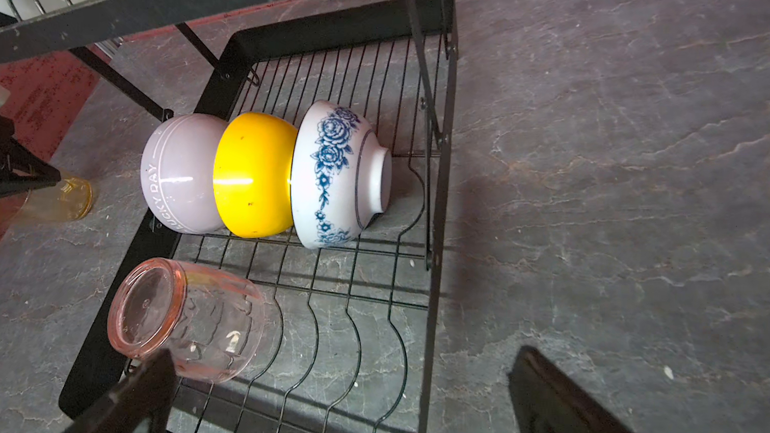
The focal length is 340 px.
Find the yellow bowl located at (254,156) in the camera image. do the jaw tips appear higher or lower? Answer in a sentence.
The jaw tips are lower in the camera image.
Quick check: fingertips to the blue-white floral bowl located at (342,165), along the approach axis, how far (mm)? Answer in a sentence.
The along-axis distance from the fingertips to the blue-white floral bowl located at (342,165) works out to 155 mm.
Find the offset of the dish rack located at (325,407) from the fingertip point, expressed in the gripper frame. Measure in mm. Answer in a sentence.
Relative to the jaws and in their own frame, the dish rack located at (325,407) is 8 mm left, 188 mm down and 103 mm forward.
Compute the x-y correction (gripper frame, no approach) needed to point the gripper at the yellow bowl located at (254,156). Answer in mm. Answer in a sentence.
The in-plane displacement from the gripper axis to the yellow bowl located at (254,156) amounts to 64 mm left and 24 mm down.
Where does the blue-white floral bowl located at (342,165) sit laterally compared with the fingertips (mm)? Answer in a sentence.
Measured sideways from the fingers, the position of the blue-white floral bowl located at (342,165) is 5 mm right.
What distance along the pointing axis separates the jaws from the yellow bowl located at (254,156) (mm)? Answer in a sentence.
Ignoring sideways offset, the yellow bowl located at (254,156) is ahead of the fingertips along the gripper's axis by 190 mm.
